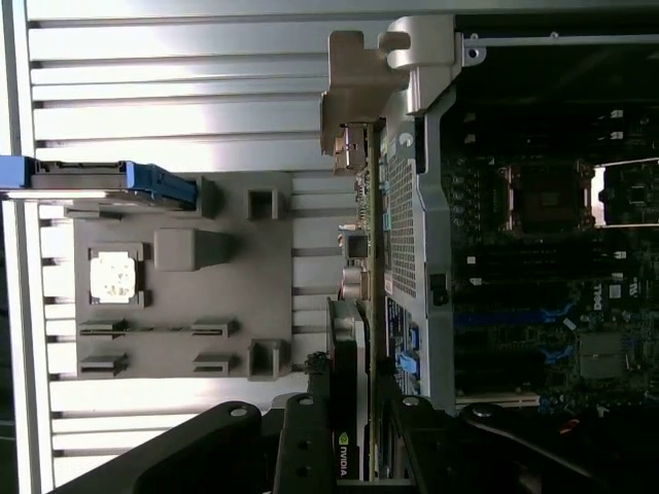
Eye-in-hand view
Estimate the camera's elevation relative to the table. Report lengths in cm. 40.6
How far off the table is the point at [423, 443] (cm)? 32.1
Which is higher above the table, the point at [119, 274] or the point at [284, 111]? point at [119, 274]
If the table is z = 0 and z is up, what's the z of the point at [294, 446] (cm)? 32.3
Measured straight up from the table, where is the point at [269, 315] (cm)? 0.0
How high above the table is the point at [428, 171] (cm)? 14.2
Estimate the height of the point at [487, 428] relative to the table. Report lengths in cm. 31.2
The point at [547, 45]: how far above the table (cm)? 15.1
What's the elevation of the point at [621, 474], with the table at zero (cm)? 33.2
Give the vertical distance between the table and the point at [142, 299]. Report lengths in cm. 1.9
